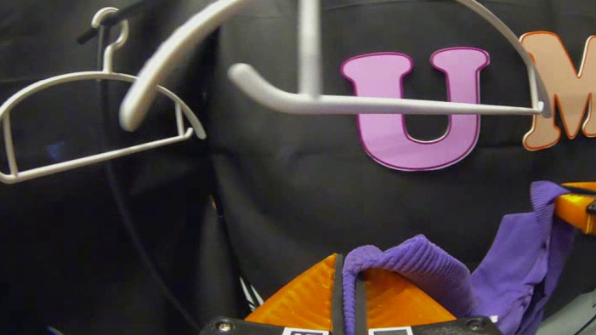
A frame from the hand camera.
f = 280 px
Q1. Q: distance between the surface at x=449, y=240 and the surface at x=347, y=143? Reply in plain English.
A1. roughly 36 centimetres

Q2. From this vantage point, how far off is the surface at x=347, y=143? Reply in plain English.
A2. About 58 centimetres from the camera.

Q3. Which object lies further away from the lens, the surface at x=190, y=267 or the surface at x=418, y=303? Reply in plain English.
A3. The surface at x=190, y=267 is further away.

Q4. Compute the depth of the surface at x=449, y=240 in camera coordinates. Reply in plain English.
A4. 56 centimetres or so.

